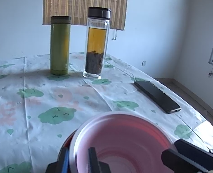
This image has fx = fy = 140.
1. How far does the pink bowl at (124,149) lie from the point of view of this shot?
15.9 cm
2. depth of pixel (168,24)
241.8 cm
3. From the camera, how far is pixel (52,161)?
15.2 cm
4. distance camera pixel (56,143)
18.1 cm
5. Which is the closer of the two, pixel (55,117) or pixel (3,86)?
Pixel (55,117)
